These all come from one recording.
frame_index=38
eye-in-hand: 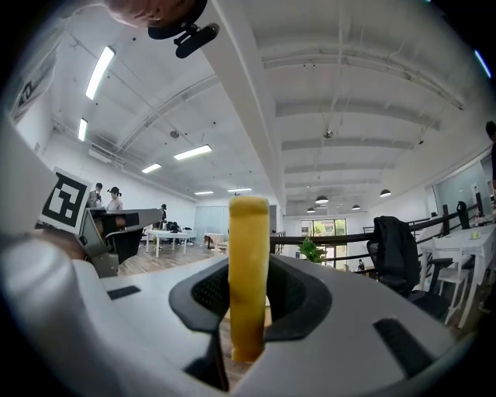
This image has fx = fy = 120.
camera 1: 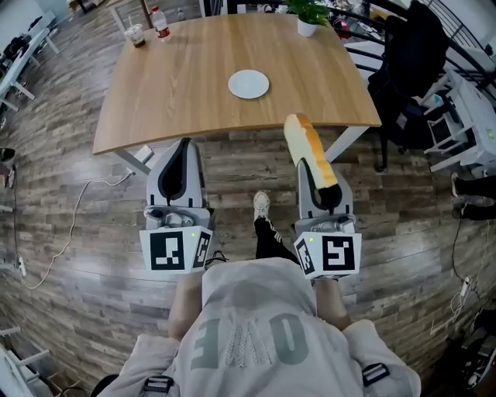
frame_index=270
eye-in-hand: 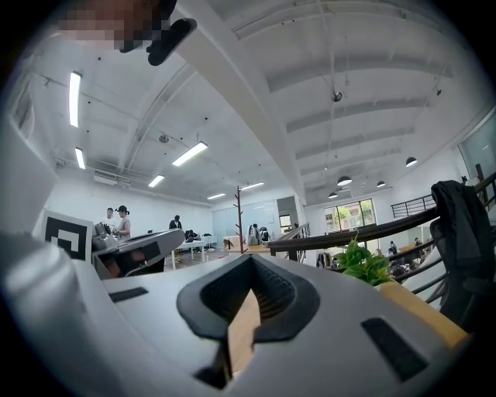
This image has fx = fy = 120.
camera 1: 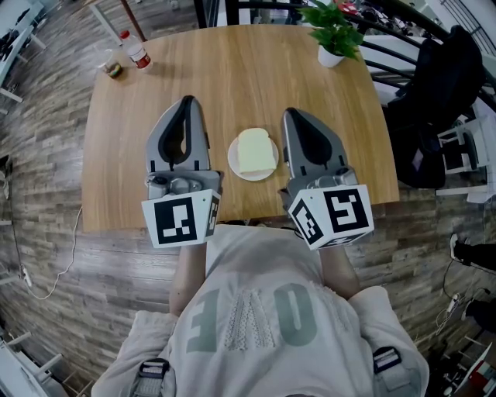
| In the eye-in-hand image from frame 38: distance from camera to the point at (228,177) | 19 feet. |
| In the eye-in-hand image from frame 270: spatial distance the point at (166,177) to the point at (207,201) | 9 feet. |
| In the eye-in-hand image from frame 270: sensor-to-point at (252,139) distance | 11 feet. |
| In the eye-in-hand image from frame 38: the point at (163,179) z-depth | 17 feet. |
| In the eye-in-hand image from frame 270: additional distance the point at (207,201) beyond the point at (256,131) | 18 feet. |
